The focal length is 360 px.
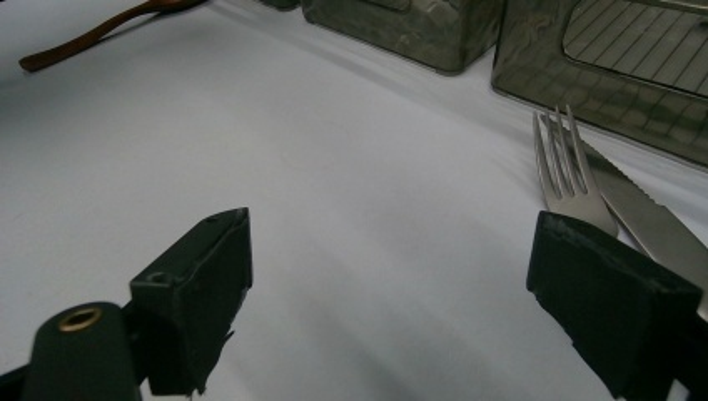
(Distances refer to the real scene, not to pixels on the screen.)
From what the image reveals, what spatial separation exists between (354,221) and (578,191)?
99mm

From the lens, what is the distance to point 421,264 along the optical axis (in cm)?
14.7

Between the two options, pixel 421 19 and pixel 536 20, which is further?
pixel 421 19

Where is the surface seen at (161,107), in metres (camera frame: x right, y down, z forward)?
(-0.130, -0.063, 0.243)

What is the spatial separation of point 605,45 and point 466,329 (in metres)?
0.208

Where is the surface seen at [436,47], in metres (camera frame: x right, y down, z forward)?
(0.050, -0.092, 0.218)

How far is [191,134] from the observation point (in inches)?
8.70

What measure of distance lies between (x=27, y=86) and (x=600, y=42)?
0.418 metres

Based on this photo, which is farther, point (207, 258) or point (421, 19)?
point (421, 19)

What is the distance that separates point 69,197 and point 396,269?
7.25 inches

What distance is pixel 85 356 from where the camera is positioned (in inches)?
1.97

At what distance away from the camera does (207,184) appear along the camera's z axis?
19.1 centimetres

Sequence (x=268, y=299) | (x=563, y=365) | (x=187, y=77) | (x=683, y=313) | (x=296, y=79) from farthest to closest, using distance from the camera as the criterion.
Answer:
1. (x=187, y=77)
2. (x=296, y=79)
3. (x=268, y=299)
4. (x=563, y=365)
5. (x=683, y=313)

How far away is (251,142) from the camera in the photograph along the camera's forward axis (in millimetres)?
209

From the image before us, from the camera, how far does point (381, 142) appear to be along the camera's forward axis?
0.640 feet

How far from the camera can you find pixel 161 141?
0.220 metres

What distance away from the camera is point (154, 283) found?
0.195ft
